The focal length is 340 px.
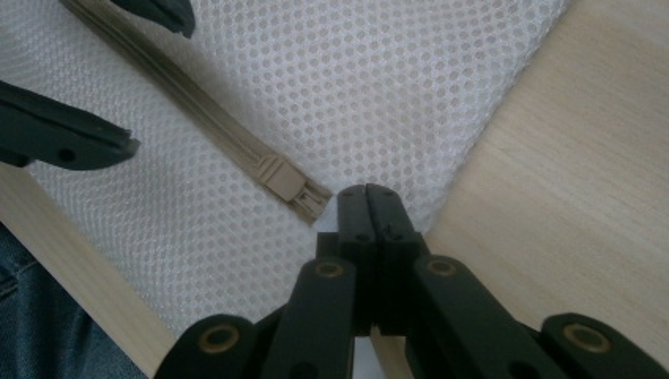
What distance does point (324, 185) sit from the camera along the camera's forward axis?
0.361ft

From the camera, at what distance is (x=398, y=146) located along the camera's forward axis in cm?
10.5

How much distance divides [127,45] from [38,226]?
0.08 metres

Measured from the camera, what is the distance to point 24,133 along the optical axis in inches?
2.81

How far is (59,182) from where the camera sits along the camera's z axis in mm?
135

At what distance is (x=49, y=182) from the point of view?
5.39 inches

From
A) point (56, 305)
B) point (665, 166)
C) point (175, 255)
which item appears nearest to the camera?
point (665, 166)

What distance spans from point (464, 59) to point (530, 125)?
2.8 centimetres

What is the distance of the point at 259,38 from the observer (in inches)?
4.68

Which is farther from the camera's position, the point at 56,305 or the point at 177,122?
the point at 56,305

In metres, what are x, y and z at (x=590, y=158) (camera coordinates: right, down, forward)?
(0.073, -0.009, 0.097)

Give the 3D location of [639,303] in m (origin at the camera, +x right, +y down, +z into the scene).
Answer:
(0.083, 0.031, 0.093)

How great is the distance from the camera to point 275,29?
0.12 metres

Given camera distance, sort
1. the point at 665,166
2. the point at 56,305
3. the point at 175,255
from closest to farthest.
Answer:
the point at 665,166, the point at 175,255, the point at 56,305

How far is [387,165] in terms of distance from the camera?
0.11 metres

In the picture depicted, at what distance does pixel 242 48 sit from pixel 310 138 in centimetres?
4.2

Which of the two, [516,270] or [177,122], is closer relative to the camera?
[516,270]

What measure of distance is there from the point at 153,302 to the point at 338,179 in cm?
8.0

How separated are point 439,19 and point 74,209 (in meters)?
0.15

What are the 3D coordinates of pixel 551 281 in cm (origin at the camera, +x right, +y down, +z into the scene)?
(6.3, 2.7, 9.8)

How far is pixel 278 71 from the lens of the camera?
0.378 feet

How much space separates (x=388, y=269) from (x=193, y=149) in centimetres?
8.5

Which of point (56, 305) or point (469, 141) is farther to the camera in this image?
point (56, 305)
